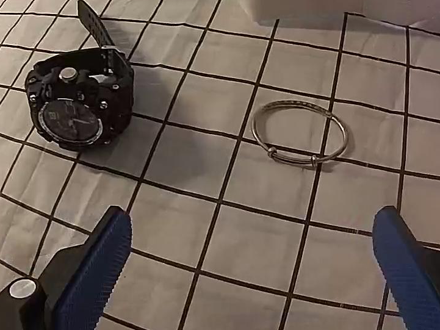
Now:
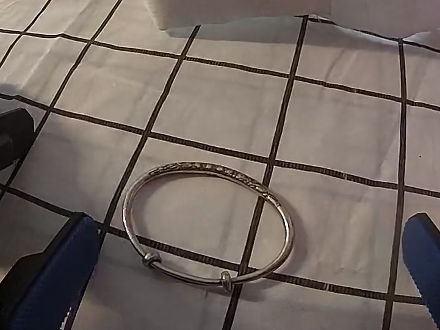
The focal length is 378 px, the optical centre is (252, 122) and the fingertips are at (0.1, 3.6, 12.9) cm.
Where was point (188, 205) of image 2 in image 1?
[288, 123]
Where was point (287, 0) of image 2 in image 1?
[336, 4]
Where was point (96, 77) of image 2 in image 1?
[216, 51]
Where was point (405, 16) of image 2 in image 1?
[409, 12]
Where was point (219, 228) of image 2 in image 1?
[307, 134]
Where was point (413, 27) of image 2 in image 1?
[415, 18]
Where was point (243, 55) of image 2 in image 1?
[309, 37]
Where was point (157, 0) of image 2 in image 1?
[254, 5]
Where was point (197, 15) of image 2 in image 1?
[279, 13]
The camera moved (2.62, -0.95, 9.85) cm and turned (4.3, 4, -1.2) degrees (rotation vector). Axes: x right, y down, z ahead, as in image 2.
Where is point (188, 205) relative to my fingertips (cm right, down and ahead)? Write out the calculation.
Match in image 1: (288, 123)
Lens distortion: small
With the camera's turn undone = (288, 123) rotated by (-4.3, -4, 1.2) degrees = (261, 152)
Shift in x = 261 - 188 = 73 px
Pixels from centre = 261 - 252 = 9 px
Depth = (focal length * move right - pixels from centre * move ahead) / shift = (378 * 2.62 - 9 * 9.85) / 73 = (990.36 - 88.65) / 73 = 901.71 / 73 = 12.4 cm
Right of the camera = (x - centre x) * depth / focal length = (188 - 252) * 12.4 / 378 = -2.1 cm
Down from the camera = (y - centre y) * depth / focal length = (205 - 122) * 12.4 / 378 = 2.7 cm
From the fingertips = (right, down, depth) - fingertips = (-2.1, 2.7, 12.4) - (0.1, 3.6, 12.9) = (-2.2, -0.9, -0.5) cm
If I closed now, would that point be between the fingertips? maybe
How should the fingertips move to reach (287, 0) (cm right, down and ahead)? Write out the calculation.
Match in image 1: (336, 4)
Lens distortion: too large to triangulate
Estimated depth ~ 15.5 cm
Right of the camera ~ 1.5 cm
Down from the camera ~ -5.2 cm
From the fingertips = (right, down, depth) - fingertips = (1.5, -5.2, 15.5) - (0.1, 3.6, 12.9) = (1.4, -8.8, 2.6) cm
If I closed now, would that point be between the fingertips? no
